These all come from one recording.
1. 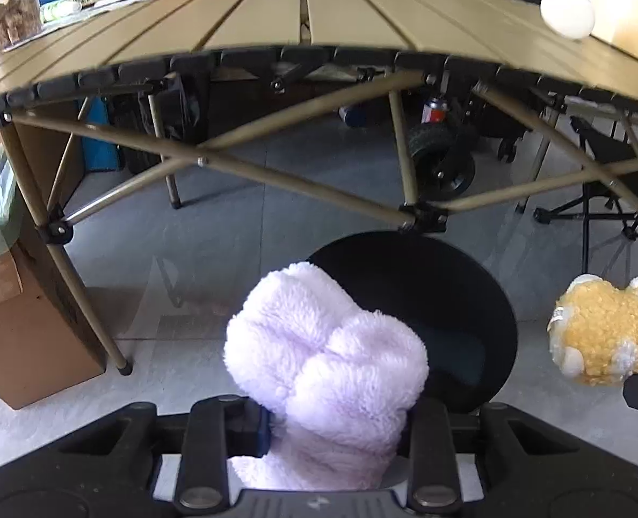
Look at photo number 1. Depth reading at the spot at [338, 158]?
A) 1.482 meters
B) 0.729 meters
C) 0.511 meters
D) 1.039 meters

D

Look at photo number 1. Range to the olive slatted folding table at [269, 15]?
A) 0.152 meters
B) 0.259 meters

B

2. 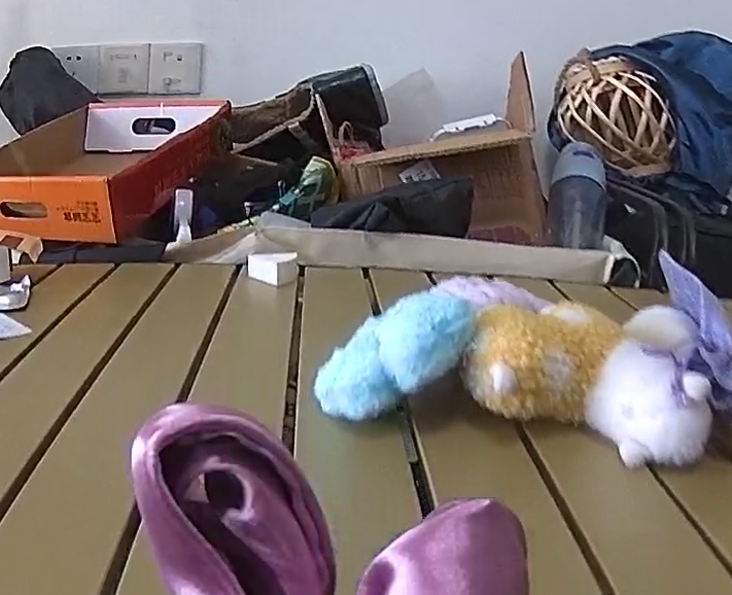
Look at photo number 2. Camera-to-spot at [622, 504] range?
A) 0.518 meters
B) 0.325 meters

B

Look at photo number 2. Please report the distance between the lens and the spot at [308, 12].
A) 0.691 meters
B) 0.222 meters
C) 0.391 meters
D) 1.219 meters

D

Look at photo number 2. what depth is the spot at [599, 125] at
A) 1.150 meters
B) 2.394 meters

A

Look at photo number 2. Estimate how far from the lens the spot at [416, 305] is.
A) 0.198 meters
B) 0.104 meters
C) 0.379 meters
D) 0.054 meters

C

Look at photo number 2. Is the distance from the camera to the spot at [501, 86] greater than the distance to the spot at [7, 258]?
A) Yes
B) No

A

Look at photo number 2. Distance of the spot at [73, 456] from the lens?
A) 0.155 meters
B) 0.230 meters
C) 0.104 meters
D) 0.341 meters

D

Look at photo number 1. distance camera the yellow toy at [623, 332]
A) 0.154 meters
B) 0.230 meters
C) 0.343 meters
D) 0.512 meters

A

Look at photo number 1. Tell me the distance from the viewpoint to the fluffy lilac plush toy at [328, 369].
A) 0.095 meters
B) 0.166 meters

A

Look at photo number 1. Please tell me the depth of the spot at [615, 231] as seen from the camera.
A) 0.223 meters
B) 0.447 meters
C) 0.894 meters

C

